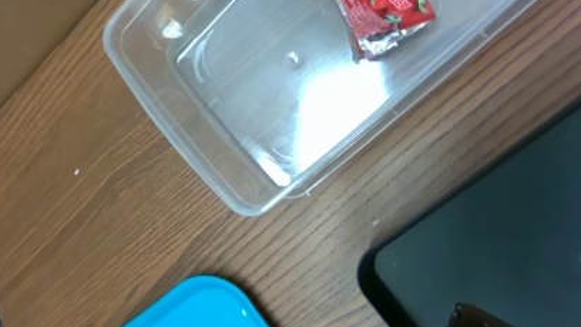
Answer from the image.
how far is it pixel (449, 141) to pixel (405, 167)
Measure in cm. 3.8 cm
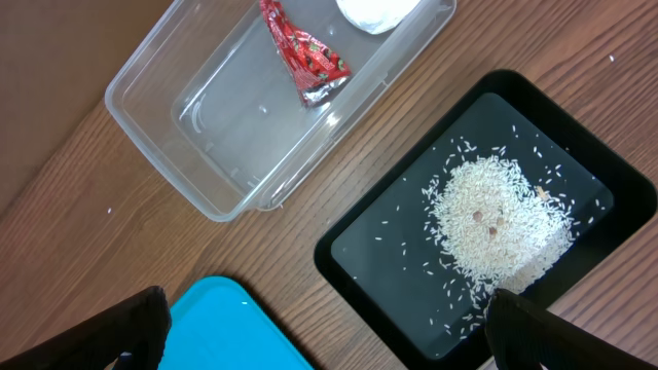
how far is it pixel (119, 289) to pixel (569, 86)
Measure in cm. 57.8 cm
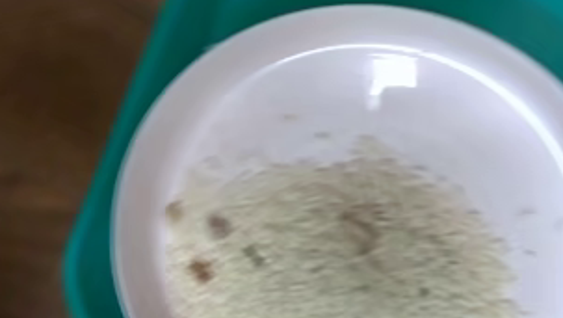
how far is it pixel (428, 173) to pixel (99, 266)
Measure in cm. 13.8 cm
